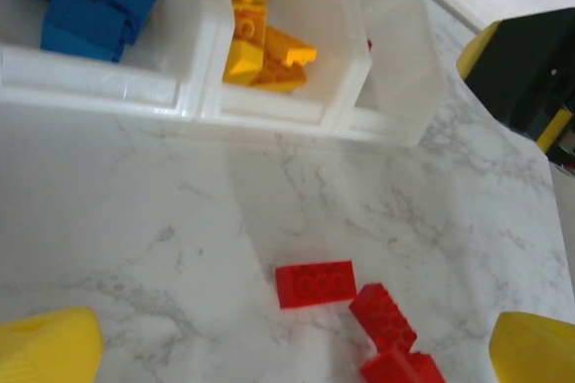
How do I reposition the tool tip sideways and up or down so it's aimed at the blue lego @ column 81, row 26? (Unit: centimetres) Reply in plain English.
The gripper is lined up with the blue lego @ column 81, row 26 once it moves 12.9cm left and 5.4cm up.

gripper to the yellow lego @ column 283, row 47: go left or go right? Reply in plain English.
Relative to my fingers, the yellow lego @ column 283, row 47 is on my left.

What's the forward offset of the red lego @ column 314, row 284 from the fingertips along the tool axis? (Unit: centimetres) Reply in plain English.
The forward distance from the fingertips along the tool axis to the red lego @ column 314, row 284 is 16.1cm.

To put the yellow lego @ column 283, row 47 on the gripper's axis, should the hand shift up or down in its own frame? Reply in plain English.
In the end effector's frame, the vertical direction toward the yellow lego @ column 283, row 47 is up.

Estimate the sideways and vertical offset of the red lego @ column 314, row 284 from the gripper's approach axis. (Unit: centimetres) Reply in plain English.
To line the gripper up with the red lego @ column 314, row 284 in its own frame, it should move 1.3cm right and 12.3cm down.

